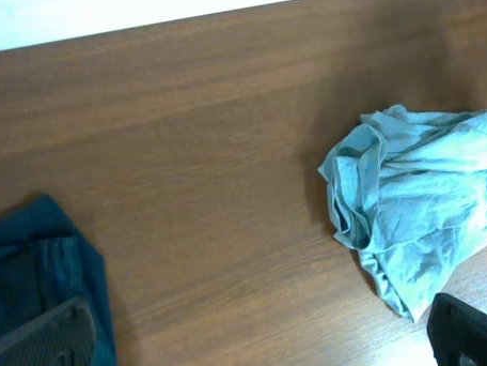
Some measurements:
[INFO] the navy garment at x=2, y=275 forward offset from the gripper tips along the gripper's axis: 22.8 cm
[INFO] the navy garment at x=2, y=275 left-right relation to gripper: Left
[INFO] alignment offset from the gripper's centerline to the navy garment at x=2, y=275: Left by 28.9 cm; down by 17.9 cm
